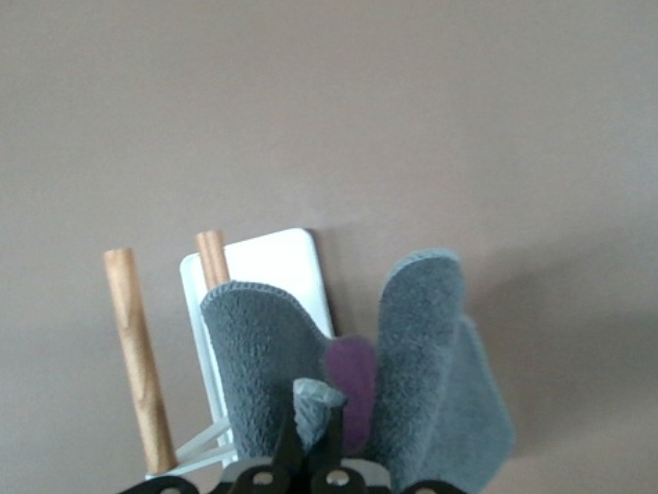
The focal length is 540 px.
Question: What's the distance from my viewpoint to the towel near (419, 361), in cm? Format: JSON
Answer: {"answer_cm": 15.9}

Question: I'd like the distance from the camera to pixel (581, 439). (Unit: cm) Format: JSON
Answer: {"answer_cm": 33.7}

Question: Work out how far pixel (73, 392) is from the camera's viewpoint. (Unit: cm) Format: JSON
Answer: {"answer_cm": 45.1}

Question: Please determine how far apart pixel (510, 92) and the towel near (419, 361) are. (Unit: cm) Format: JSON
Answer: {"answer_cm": 24.9}

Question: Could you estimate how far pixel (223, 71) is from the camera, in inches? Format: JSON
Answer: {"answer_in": 16.0}

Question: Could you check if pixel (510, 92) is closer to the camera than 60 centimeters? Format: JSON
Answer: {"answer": true}

